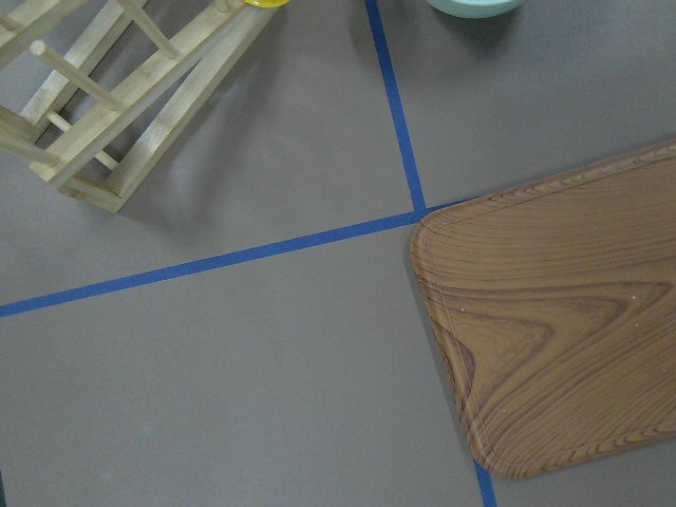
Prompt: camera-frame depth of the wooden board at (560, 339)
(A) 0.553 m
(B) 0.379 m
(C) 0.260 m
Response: (B) 0.379 m

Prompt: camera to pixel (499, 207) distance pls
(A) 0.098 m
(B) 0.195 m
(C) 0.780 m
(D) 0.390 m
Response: (D) 0.390 m

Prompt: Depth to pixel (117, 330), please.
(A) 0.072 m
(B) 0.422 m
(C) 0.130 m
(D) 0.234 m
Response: (B) 0.422 m

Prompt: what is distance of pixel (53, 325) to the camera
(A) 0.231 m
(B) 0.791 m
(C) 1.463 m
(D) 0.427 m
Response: (D) 0.427 m

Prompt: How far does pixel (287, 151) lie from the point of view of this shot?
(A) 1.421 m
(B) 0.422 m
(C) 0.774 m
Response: (B) 0.422 m

